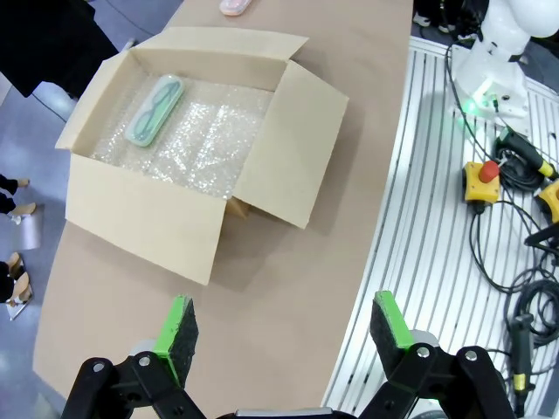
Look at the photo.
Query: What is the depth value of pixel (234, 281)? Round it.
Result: 50 cm
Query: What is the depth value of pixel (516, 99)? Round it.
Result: 60 cm
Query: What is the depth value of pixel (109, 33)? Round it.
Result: 200 cm
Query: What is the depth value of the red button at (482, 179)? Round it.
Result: 55 cm
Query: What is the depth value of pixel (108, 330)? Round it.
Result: 50 cm
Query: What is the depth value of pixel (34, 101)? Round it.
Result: 205 cm
